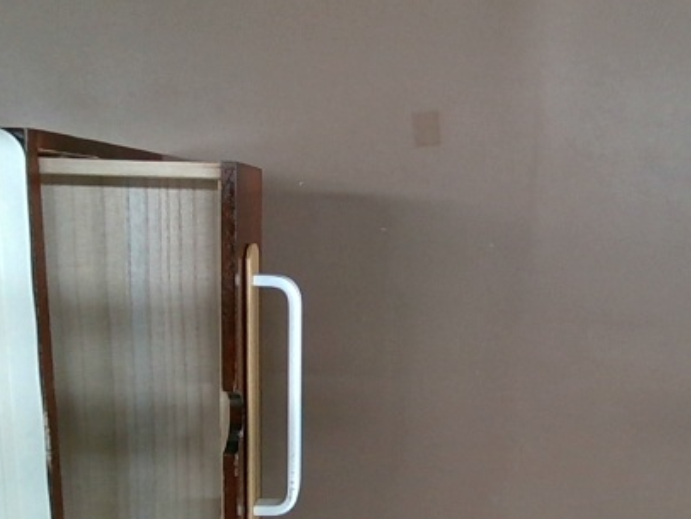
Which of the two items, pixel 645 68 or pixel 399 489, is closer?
pixel 645 68

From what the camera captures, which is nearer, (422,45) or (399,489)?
(422,45)

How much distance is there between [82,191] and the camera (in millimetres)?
459

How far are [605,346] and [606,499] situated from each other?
15.1cm

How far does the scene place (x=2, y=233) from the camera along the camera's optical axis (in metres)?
0.377

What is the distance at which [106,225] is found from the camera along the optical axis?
0.466 metres

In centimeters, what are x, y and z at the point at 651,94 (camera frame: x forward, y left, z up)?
(54.9, -26.0, 14.1)

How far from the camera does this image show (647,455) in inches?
22.97

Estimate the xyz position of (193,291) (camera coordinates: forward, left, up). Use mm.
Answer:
(466, 104, -23)

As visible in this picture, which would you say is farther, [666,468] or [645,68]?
[666,468]

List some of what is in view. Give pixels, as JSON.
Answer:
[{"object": "handle", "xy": [295, 395]}]

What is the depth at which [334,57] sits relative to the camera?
0.572 meters

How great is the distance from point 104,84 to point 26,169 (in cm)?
21.9

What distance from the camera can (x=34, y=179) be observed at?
40.8 centimetres

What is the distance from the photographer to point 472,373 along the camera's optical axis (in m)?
0.591

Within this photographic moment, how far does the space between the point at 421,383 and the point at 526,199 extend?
0.624 ft

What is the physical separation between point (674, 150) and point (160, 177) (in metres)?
0.419

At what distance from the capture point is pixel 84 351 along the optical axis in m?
0.472
